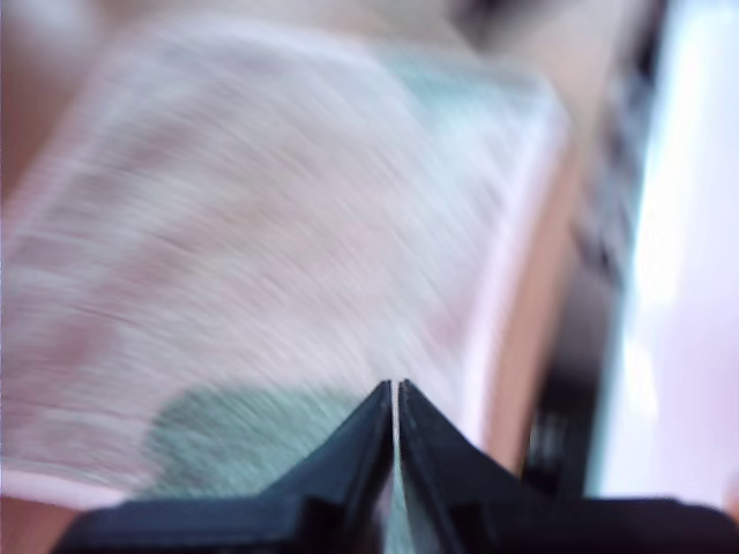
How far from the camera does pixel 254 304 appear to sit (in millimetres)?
242

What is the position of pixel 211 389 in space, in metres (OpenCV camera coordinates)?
(-0.071, 0.046, 0.225)

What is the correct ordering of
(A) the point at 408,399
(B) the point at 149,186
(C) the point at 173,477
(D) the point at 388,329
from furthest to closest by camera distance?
(B) the point at 149,186 → (D) the point at 388,329 → (C) the point at 173,477 → (A) the point at 408,399

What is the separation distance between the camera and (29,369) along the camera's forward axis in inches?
9.20

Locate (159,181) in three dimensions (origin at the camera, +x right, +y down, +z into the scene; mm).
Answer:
(-117, -55, 282)

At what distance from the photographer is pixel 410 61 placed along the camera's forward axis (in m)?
0.329

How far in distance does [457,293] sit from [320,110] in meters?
0.141

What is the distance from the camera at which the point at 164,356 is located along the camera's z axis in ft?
0.766

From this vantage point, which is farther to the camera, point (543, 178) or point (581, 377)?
point (543, 178)

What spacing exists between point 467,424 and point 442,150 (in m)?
0.152

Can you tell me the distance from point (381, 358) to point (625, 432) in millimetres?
108

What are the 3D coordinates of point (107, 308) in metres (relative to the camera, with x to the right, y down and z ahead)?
(-0.127, 0.012, 0.247)

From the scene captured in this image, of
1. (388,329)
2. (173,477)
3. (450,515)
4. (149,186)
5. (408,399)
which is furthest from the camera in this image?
(149,186)

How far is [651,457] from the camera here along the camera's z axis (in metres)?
0.216

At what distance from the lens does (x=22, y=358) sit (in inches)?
9.30

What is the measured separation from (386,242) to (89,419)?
0.155 m

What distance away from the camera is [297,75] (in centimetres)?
32.2

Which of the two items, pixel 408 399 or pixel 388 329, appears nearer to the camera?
pixel 408 399

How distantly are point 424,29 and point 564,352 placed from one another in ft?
0.757

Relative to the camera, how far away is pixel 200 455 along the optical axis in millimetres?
215

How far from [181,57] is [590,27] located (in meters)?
0.265

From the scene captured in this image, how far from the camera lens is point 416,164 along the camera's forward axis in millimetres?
289

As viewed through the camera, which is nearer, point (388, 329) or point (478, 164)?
point (388, 329)
